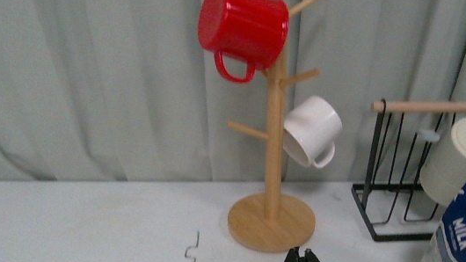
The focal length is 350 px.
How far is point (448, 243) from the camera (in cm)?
32.4
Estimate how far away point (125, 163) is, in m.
0.58
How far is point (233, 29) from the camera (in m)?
0.32
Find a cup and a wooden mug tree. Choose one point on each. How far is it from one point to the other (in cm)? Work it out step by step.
Cup: pixel (243, 25), depth ~ 32.5 cm
Wooden mug tree: pixel (271, 221), depth ~ 49.9 cm
Gap across the image ~ 20.6 cm
Depth gap = 49.9 - 32.5 = 17.4 cm
Distance = sqrt(gap across the image**2 + depth gap**2) = sqrt(20.6**2 + 17.4**2) = 27.0 cm
